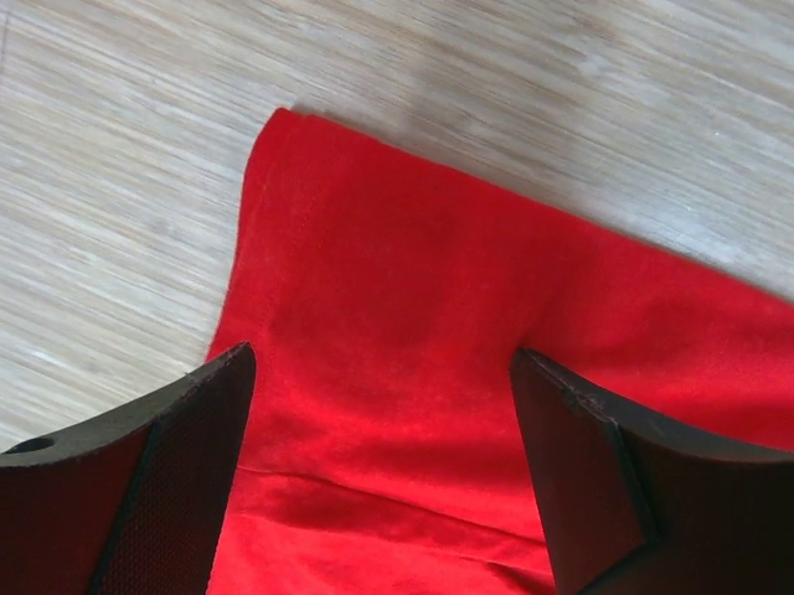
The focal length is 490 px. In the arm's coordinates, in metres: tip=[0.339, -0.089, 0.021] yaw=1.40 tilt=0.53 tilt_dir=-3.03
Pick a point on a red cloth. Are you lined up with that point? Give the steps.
Red cloth: pixel (392, 278)
Going straight down, the gripper lands at: (390, 350)
Offset right in the picture ≈ 0.001 m
Offset up in the picture ≈ 0.024 m
Picture right, in the arm's axes = (cos(yaw), sin(yaw)) = (cos(1.40), sin(1.40)) = (0.170, 0.985)
Picture up, in the arm's axes = (-sin(yaw), cos(yaw)) = (-0.985, 0.170)
Move = offset right × picture right + offset up × picture up = 0.001 × (0.170, 0.985) + 0.024 × (-0.985, 0.170) = (-0.023, 0.005) m
New position = tip + move = (0.339, -0.089) + (-0.023, 0.005) = (0.316, -0.084) m
Length of the move = √((-0.023)² + 0.005²) = 0.024 m
Lined up (within 0.02 m)? 0.024 ≥ 0.02, so no
